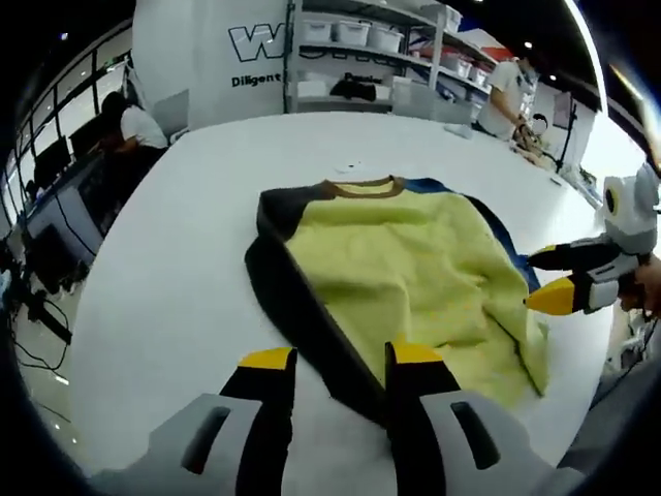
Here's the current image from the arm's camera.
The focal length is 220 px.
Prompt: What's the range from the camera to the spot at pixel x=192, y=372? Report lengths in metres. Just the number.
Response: 0.159

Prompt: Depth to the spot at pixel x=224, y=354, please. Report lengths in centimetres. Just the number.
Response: 18.1

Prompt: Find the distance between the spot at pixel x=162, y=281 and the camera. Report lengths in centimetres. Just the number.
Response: 24.5

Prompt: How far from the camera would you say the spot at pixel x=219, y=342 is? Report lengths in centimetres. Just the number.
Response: 19.0

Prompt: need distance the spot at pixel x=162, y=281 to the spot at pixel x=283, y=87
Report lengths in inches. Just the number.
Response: 95.8

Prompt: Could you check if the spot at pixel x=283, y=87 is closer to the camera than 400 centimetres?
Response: Yes.

